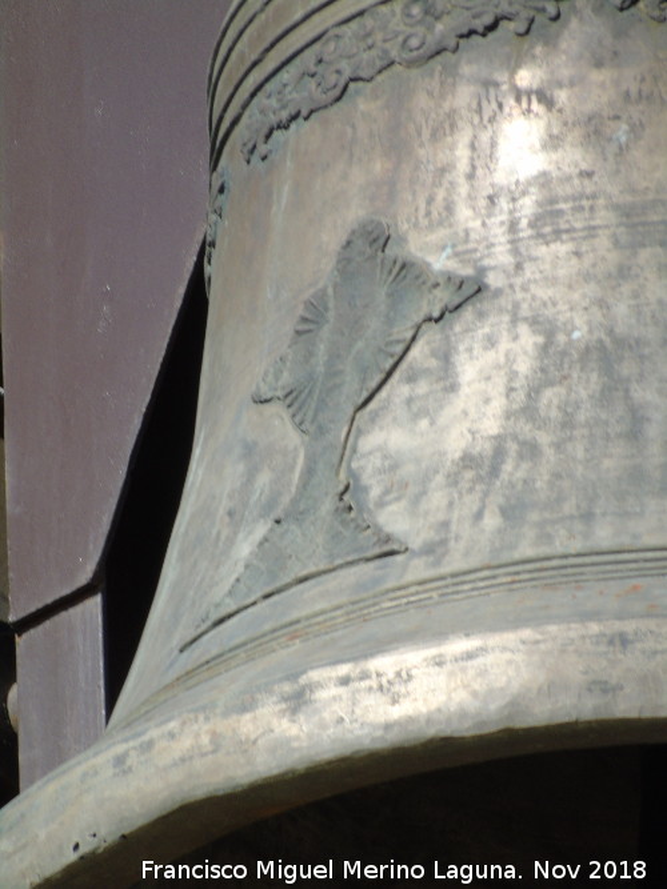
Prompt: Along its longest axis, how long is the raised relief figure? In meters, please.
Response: 0.27

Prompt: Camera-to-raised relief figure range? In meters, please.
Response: 1.56

